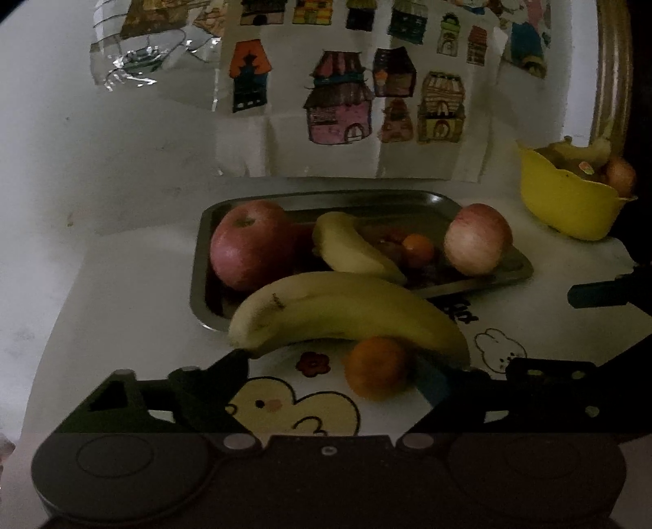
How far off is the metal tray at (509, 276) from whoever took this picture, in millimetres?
Its depth is about 242mm.

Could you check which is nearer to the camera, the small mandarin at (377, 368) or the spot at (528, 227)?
The small mandarin at (377, 368).

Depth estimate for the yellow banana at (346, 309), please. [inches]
It's about 6.4in away.

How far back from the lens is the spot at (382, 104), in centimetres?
Somewhere near 30.9cm.

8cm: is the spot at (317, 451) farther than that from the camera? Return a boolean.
false

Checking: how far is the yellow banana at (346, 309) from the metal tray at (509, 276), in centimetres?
~17.3cm

